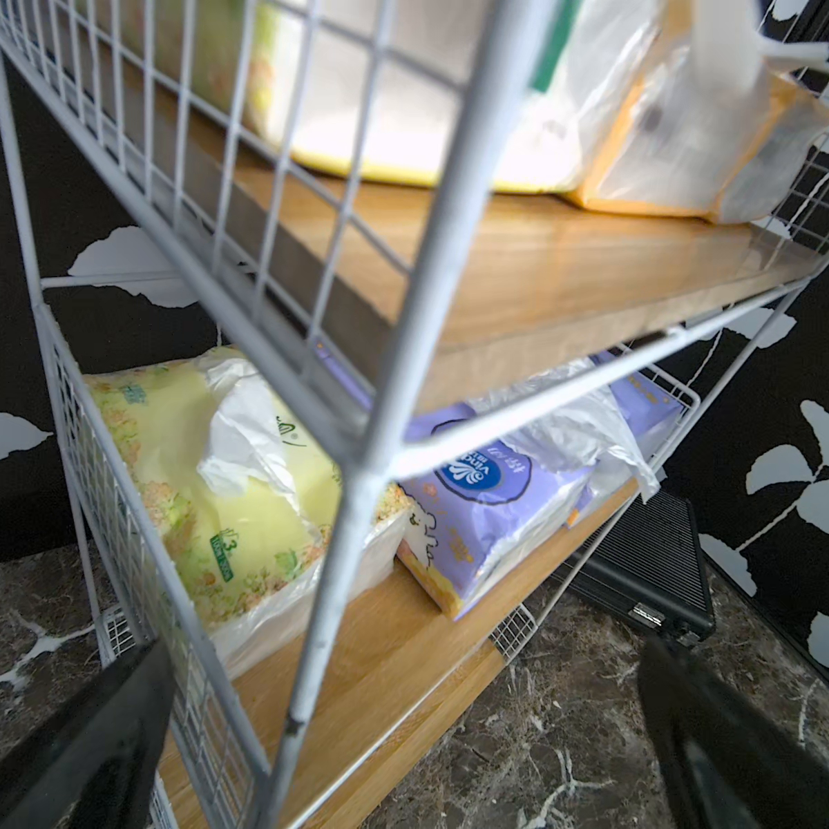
Is the pale yellow tissue pack at (243, 542) positioned less than 20 cm from the arm's fingertips? Reply YES or NO.
=> YES
